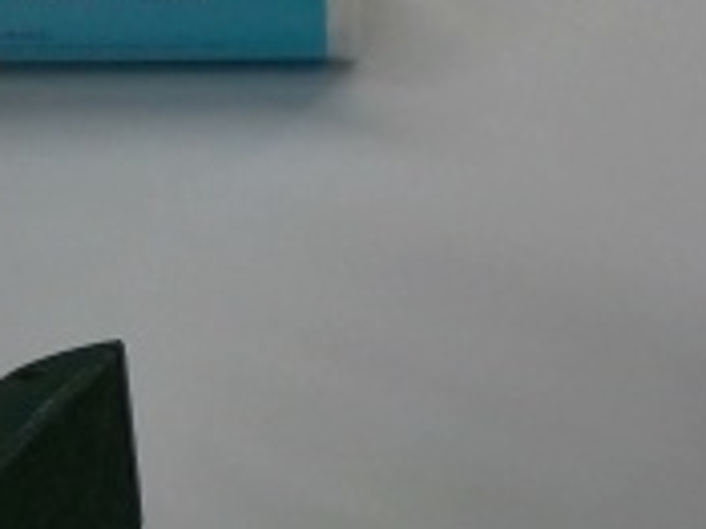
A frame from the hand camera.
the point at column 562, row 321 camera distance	16.8 centimetres
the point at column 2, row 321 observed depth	17.0 centimetres
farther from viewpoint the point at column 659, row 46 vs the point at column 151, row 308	the point at column 659, row 46
